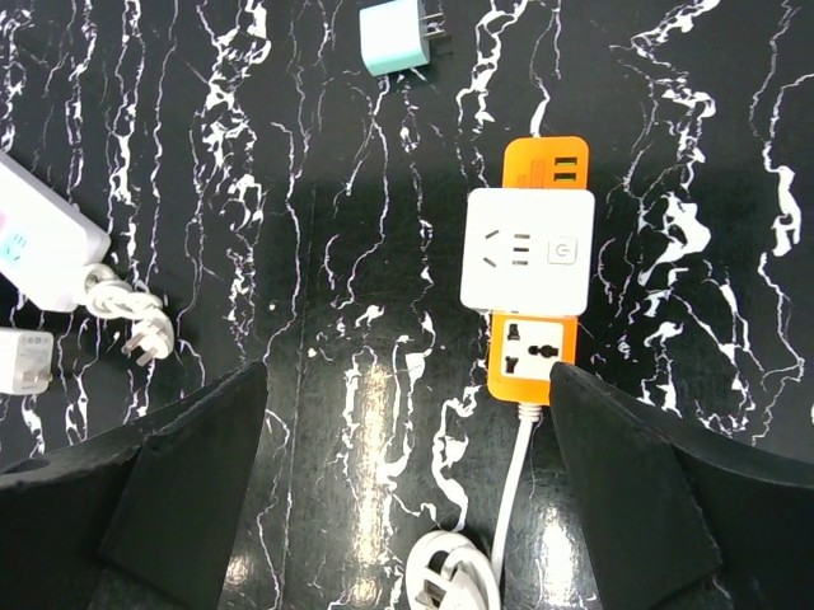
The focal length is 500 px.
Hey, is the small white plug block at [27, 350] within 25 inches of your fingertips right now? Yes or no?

Yes.

